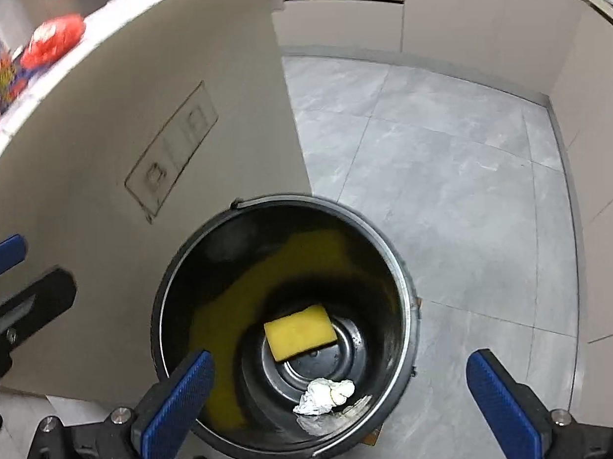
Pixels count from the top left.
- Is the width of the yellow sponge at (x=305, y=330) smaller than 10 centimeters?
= yes
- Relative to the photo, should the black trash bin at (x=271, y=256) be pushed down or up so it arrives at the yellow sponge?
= down
